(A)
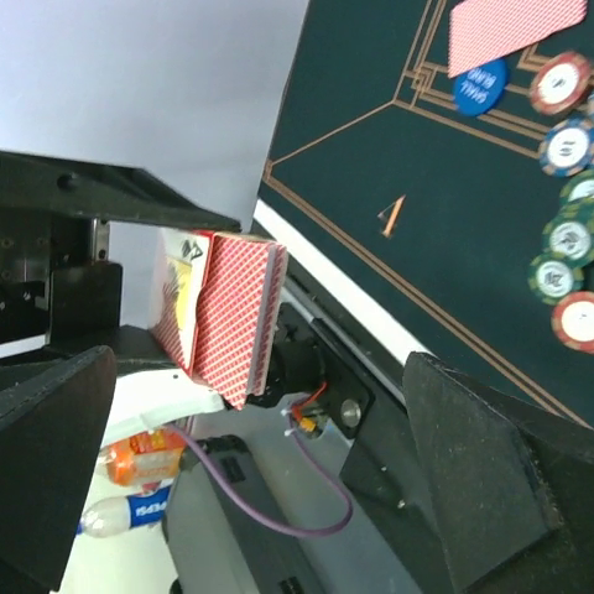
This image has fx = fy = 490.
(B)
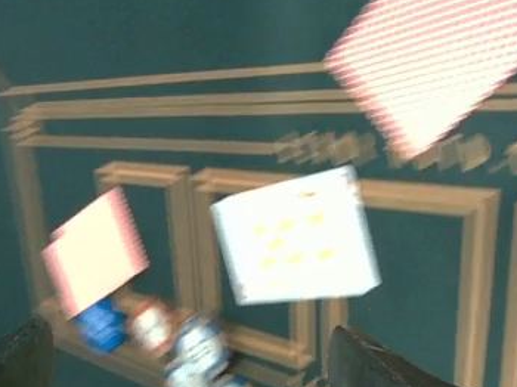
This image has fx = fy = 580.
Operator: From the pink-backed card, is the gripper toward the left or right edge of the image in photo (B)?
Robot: Right.
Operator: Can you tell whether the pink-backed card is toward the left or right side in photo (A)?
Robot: Right.
